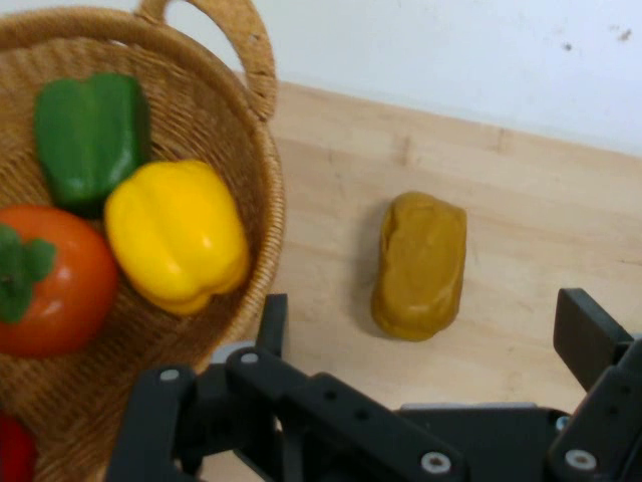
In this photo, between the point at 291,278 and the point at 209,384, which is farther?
the point at 291,278

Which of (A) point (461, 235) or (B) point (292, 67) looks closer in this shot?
(A) point (461, 235)

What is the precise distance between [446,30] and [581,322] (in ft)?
1.213

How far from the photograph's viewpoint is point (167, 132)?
424mm

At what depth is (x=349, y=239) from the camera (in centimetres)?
41.1

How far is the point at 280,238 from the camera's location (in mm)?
329

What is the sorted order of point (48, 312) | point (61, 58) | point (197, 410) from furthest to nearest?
1. point (61, 58)
2. point (48, 312)
3. point (197, 410)

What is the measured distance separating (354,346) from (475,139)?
0.568ft

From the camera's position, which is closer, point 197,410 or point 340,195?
point 197,410

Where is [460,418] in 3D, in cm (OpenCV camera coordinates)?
(2.6, 3.4, 11.6)

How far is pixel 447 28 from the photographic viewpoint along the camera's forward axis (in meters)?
0.483

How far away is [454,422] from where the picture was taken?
0.115 metres

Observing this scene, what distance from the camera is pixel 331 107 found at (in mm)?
443

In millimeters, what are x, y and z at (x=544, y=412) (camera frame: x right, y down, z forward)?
(42, 33, 116)

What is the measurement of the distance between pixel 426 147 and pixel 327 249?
0.343ft

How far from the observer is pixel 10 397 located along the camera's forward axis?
37.3 cm

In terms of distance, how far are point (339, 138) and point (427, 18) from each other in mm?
135

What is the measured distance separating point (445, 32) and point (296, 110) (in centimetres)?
14.1

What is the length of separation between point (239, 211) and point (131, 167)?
0.074 m

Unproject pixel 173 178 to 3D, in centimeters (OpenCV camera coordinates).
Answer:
(-8.3, -3.5, 34.1)

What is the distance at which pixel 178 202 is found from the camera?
33.3 cm

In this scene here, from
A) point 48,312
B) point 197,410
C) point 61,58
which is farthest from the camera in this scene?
point 61,58

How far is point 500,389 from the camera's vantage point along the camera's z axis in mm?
381
